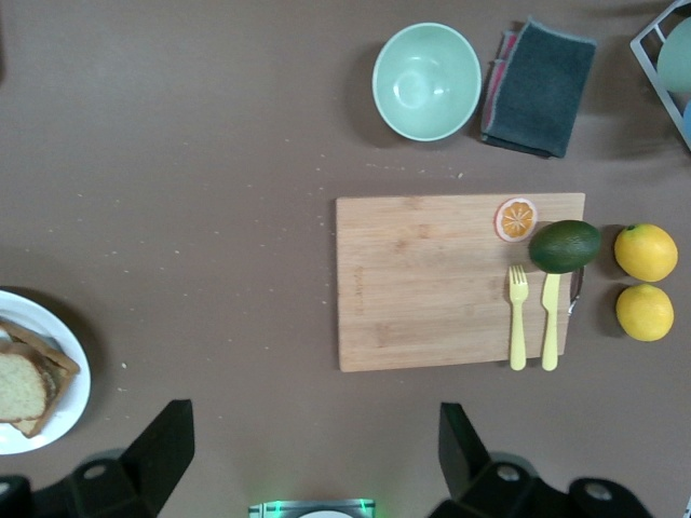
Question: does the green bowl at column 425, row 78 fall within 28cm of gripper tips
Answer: no

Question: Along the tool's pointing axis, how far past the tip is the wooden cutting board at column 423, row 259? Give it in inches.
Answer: 15.0in

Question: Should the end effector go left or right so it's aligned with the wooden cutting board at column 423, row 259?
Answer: right

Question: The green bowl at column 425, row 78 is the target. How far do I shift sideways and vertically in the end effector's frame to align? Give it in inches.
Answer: right 4.1in; up 9.2in

